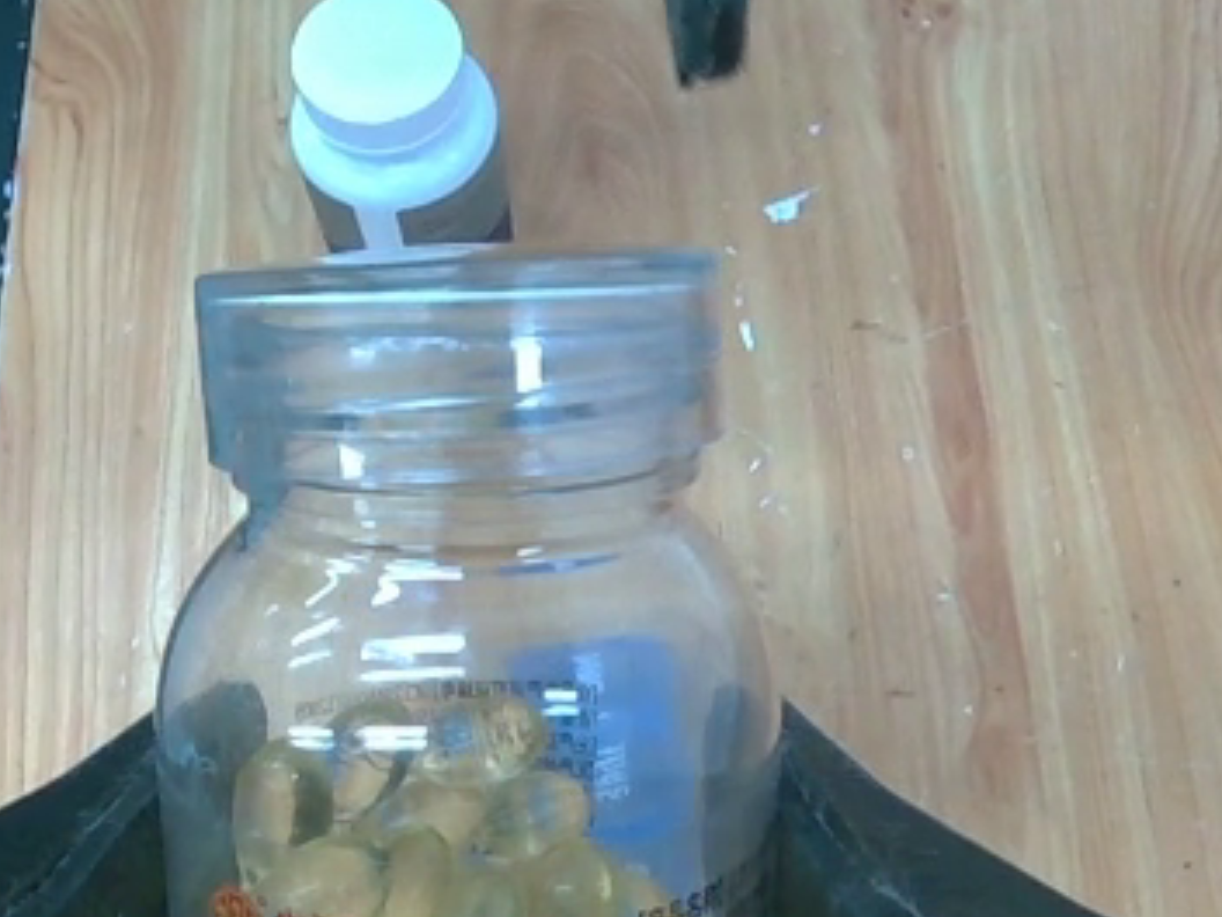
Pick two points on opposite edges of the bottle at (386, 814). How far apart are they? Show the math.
Actual size ≈ 4.5 cm
Endpoints: (164, 814), (768, 814)
Size in pixels = 768 - 164 = 604 px
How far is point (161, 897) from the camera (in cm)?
11.0
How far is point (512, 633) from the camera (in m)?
0.09
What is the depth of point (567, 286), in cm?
8.8
